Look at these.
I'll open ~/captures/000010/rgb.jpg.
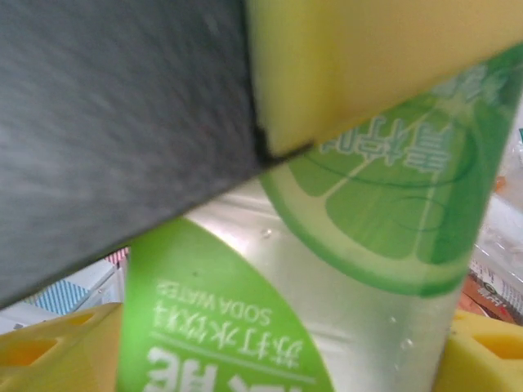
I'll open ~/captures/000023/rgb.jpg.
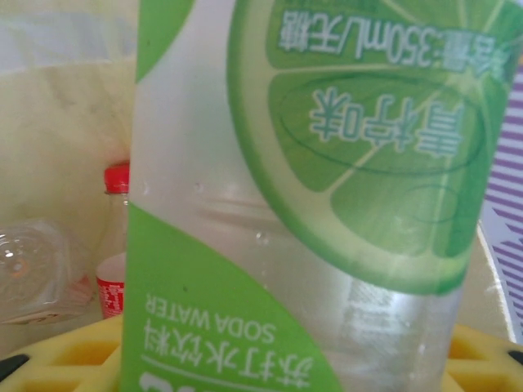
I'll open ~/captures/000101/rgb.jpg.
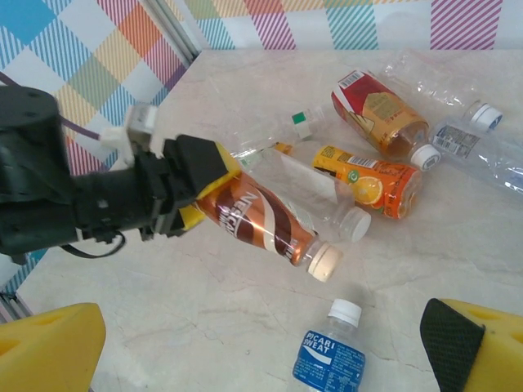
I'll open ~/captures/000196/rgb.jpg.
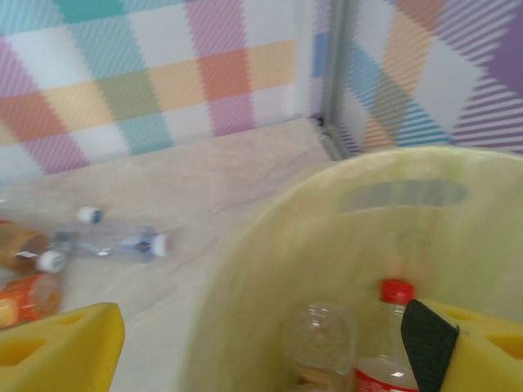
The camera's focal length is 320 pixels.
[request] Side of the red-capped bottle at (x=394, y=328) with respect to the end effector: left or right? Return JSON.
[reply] {"answer": "right"}
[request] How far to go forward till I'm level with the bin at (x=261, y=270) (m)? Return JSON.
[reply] {"answer_m": 0.084}
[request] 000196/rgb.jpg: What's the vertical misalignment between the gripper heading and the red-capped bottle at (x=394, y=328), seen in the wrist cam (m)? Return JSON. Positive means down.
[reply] {"down_m": 0.159}
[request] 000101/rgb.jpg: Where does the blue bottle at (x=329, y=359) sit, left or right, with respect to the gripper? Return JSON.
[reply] {"answer": "right"}
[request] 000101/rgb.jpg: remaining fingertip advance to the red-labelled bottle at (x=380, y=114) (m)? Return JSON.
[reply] {"answer_m": 0.354}
